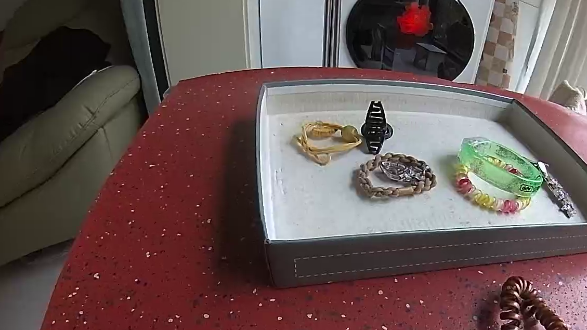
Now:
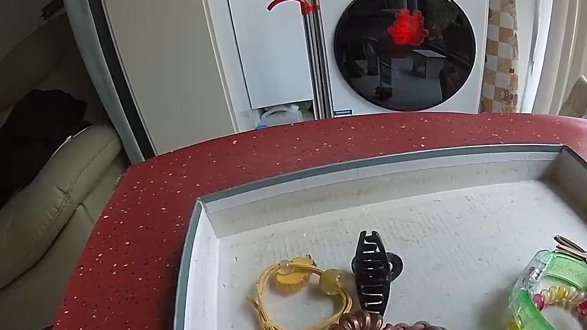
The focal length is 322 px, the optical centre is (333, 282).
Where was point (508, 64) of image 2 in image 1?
[502, 65]
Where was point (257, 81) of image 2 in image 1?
[273, 52]
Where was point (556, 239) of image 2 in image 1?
[498, 145]
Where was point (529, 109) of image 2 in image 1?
hidden
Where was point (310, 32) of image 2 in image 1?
[328, 11]
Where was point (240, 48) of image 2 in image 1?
[262, 20]
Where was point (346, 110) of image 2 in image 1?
hidden
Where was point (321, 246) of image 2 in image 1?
[340, 123]
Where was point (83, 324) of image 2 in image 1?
[149, 159]
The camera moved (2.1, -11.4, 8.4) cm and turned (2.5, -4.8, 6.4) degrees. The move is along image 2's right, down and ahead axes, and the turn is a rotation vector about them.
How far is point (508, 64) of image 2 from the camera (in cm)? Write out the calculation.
Same point in image 1: (502, 65)
Lens distortion: too large to triangulate
Depth: about 89.4 cm
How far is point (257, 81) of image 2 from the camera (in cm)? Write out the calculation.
Same point in image 1: (273, 52)
Lens distortion: too large to triangulate
Depth: about 92.4 cm
